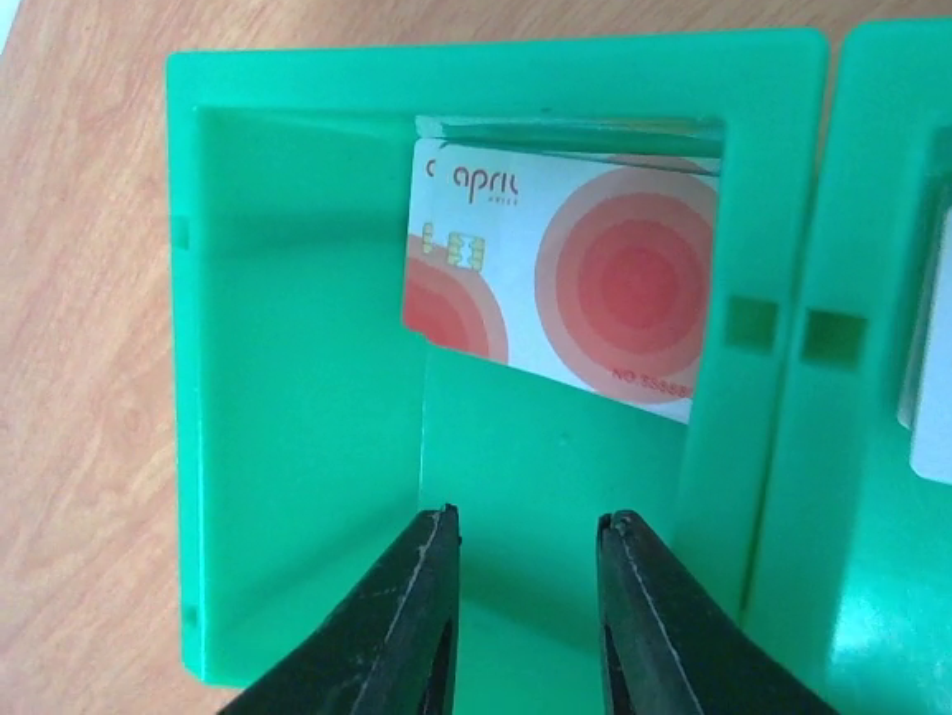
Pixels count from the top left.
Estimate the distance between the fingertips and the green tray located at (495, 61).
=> 0.071 metres
